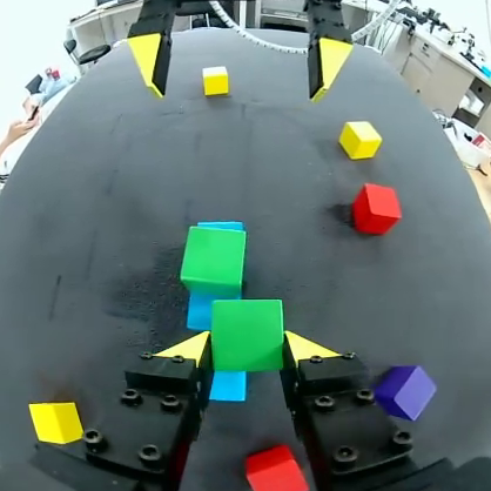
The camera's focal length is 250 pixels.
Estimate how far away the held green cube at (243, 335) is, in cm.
10.7
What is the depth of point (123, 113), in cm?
27.0
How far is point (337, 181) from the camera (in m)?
0.22
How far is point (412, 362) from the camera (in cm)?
14.9
